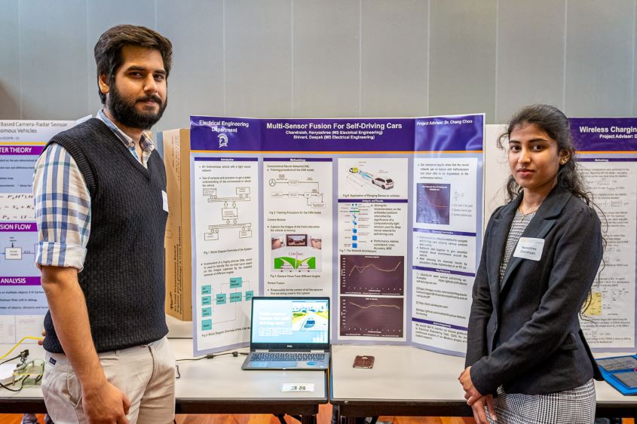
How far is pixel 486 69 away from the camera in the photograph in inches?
142

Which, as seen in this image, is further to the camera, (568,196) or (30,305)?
(30,305)

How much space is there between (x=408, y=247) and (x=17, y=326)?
7.09 feet

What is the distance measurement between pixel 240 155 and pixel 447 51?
2.21m

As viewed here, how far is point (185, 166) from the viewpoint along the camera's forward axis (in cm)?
245

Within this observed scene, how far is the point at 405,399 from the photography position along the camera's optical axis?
1.82 meters

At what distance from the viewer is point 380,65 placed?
3623 mm

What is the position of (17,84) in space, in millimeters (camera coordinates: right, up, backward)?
(-2586, 1095, -3758)

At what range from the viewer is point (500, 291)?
61.4 inches

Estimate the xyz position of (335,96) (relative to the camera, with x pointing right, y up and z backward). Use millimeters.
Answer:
(139, 969, -3670)

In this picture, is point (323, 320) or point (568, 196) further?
point (323, 320)

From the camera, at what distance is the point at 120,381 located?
53.6 inches

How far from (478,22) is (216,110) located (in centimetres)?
228

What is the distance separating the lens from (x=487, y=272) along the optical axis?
171 centimetres

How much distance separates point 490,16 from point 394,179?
6.90 feet

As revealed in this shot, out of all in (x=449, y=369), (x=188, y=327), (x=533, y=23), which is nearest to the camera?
(x=449, y=369)

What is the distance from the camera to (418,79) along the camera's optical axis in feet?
11.9

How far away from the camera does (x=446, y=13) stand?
3.59 metres

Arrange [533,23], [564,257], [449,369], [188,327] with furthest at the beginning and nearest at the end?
[533,23] → [188,327] → [449,369] → [564,257]

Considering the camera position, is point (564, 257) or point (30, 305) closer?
point (564, 257)

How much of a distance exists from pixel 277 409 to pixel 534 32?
3.48 metres

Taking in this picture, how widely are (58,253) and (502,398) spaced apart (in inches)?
59.5

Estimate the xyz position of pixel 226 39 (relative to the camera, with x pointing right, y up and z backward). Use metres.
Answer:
(-0.77, 1.45, -3.66)
